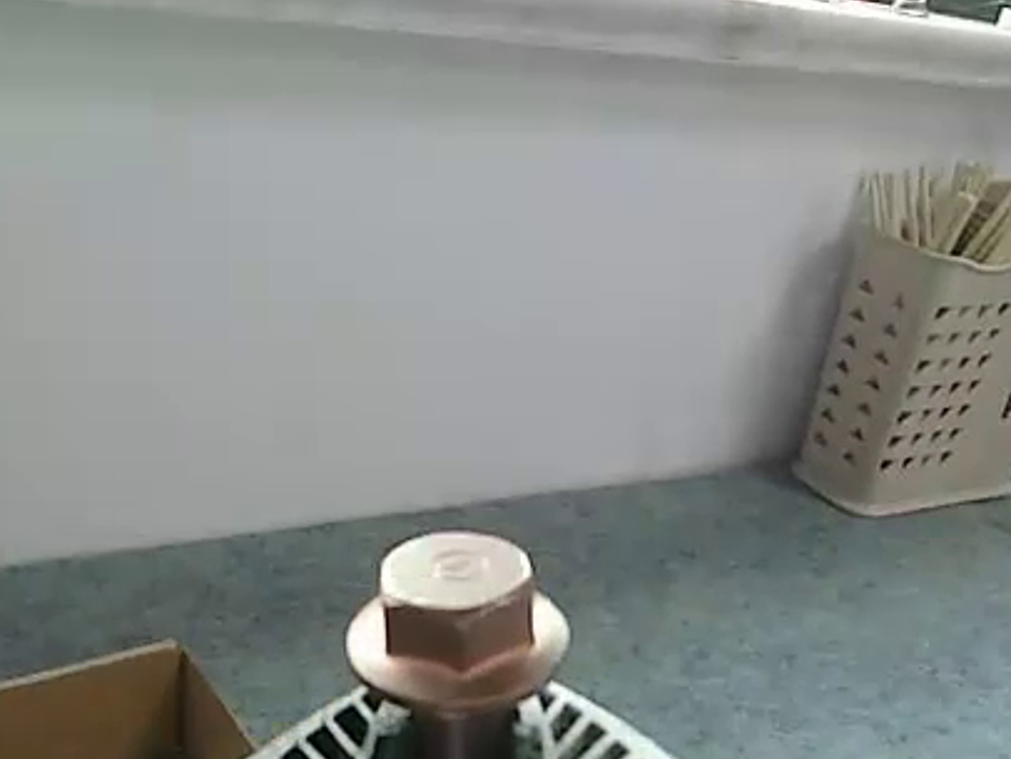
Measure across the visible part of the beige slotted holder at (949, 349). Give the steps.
Physical span ≈ 15.4 cm
Edge pixels: (908, 512), (978, 265)
Span in the image = √((978 − 908)² + (512 − 265)²) = 257 px
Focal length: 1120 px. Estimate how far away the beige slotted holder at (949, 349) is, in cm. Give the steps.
Distance from the camera = focal length × physical span ÷ span in the image = 1120 × 15.4 ÷ 257 = 67.1 cm
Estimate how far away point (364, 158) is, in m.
0.491
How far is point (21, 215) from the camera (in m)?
0.439
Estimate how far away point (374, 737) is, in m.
0.122
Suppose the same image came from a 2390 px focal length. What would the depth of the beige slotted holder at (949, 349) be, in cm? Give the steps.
Distance from the camera = focal length × physical span ÷ span in the image = 2390 × 15.4 ÷ 257 = 143.2 cm
